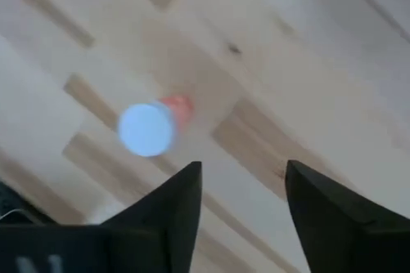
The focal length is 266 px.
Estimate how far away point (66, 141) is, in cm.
20.4
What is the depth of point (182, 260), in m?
0.075
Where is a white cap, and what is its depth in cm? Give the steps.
Position in the image: (147, 127)
Opposite edges: (118, 132), (175, 127)
Span in the image = sqrt((175 - 118)^2 + (132 - 127)^2) = 57 px
Actual span: about 2.8 cm
Depth = focal length * actual span / span in the image = 266 * 2.8 / 57 = 13.1 cm
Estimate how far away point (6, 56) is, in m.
0.191
